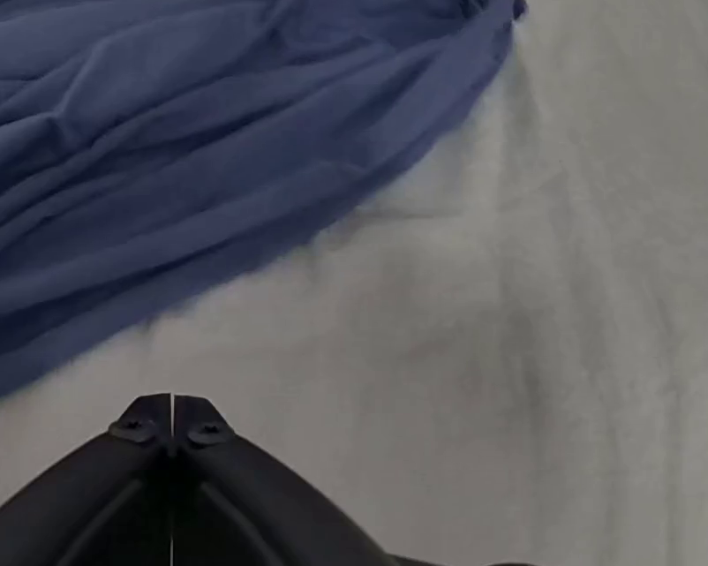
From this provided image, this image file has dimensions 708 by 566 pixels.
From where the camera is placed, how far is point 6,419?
172 mm

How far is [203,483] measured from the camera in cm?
8.2

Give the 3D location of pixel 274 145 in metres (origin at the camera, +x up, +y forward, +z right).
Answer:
(0.062, 0.221, -0.035)

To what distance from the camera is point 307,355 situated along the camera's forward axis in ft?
0.652

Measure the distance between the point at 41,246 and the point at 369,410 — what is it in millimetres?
159

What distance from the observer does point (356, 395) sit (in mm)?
195

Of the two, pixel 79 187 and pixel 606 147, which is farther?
pixel 606 147

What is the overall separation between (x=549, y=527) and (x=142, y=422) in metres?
0.164

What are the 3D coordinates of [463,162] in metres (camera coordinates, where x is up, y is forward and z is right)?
(0.055, 0.239, 0.055)

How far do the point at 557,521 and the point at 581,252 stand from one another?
0.113 meters

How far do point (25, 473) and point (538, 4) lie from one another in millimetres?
384

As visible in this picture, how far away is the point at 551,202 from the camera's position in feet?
0.768

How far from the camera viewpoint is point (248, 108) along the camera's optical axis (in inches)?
8.84

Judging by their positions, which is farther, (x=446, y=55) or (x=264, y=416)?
(x=446, y=55)

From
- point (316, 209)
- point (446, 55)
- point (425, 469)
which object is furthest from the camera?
point (446, 55)

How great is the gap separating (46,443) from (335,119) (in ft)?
0.630

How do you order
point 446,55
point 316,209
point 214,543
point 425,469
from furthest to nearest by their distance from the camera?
point 446,55, point 316,209, point 425,469, point 214,543

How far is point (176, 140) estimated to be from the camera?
216mm

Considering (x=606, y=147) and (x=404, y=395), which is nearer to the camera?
(x=404, y=395)

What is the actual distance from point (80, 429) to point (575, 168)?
0.255 m

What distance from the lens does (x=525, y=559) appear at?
176 millimetres

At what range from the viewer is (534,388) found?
0.201 metres

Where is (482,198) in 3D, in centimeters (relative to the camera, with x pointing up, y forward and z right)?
(3.6, 23.2, 6.1)
